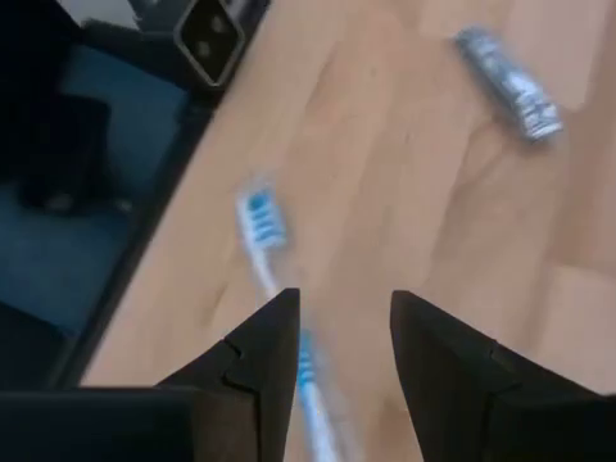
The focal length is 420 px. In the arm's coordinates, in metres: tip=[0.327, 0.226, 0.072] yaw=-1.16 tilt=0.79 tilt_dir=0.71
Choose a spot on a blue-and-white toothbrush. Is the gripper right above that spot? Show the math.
Blue-and-white toothbrush: pixel (261, 222)
Spot straight below the gripper: (391, 344)
Offset right in the picture ≈ -0.059 m
Offset up in the picture ≈ 0.060 m
Picture right, in the arm's axes = (cos(yaw), sin(yaw)) = (cos(-1.16), sin(-1.16)) = (0.399, -0.917)
Picture up, in the arm's axes = (-sin(yaw), cos(yaw)) = (0.917, 0.399)
Move = offset right × picture right + offset up × picture up = -0.059 × (0.399, -0.917) + 0.060 × (0.917, 0.399) = (0.031, 0.078) m
Target = tip + move = (0.327, 0.226) + (0.031, 0.078) = (0.358, 0.304) m
Distance to move = √(0.031² + 0.078²) = 0.084 m
Lined up (within 0.02 m)? 0.084 ≥ 0.02, so no
